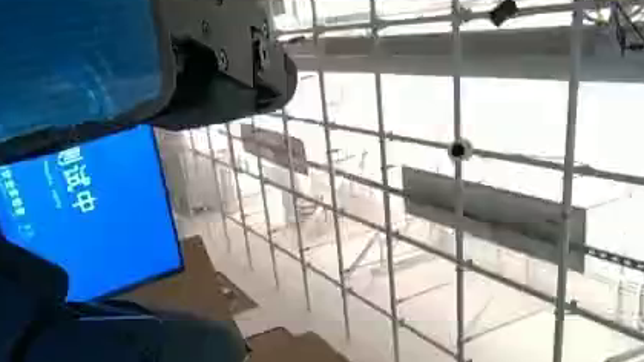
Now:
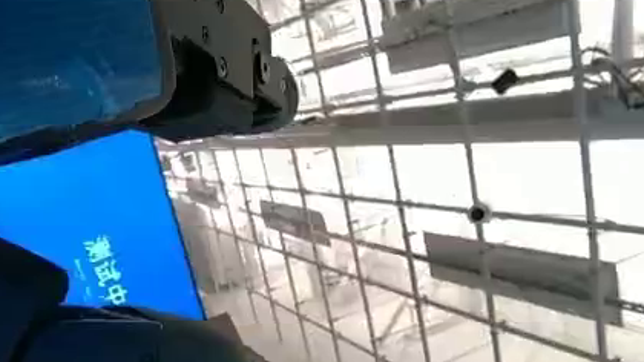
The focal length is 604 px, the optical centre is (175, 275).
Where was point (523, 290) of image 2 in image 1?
[494, 231]
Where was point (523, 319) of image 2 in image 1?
[490, 259]
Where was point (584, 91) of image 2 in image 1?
[582, 28]
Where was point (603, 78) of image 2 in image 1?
[602, 16]
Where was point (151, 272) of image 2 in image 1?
[122, 179]
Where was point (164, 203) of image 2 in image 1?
hidden
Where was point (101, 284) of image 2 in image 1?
[69, 188]
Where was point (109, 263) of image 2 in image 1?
[78, 166]
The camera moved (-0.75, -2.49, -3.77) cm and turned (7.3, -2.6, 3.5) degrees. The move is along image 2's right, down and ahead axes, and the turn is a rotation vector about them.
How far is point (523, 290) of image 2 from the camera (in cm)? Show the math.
Match in image 1: (494, 231)
Lens distortion: small
Without the rotation = (494, 231) rotated by (-7.3, 2.6, -3.5) degrees = (528, 287)
Parallax in x = 528 − 523 = 5 px, too small to triangulate
Estimated depth ≈ 340.7 cm
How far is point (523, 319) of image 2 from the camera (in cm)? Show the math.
Match in image 1: (490, 259)
Lens distortion: small
Without the rotation = (490, 259) rotated by (-7.3, 2.6, -3.5) degrees = (527, 316)
Parallax in x = 527 − 523 = 4 px, too small to triangulate
Estimated depth ≈ 356.0 cm
